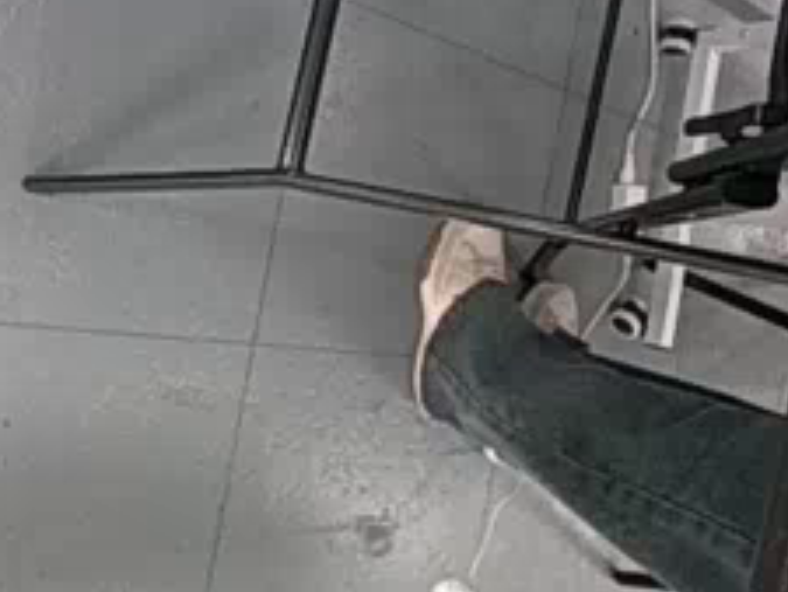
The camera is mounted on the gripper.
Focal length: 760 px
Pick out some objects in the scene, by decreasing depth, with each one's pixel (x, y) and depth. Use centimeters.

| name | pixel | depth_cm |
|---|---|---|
| beige shoe | [551, 306] | 105.0 |
| beige shoe | [460, 257] | 94.5 |

